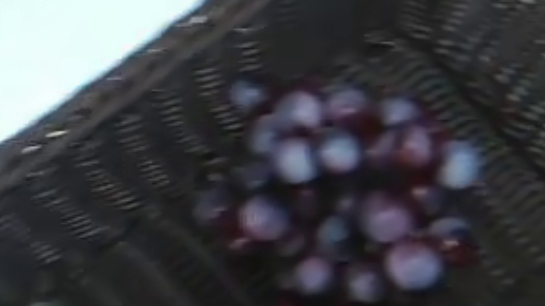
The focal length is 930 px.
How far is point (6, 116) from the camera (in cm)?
46.1
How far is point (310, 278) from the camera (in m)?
0.410
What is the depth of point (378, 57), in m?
0.457
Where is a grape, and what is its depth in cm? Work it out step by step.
Pixel: (414, 265)
Endpoints: (386, 265), (443, 265)
Apparent span = 443 − 386 = 57 px
Actual span ≈ 2.5 cm
Depth = focal length × actual span ÷ apparent span = 930 × 2.5 ÷ 57 = 40.8 cm
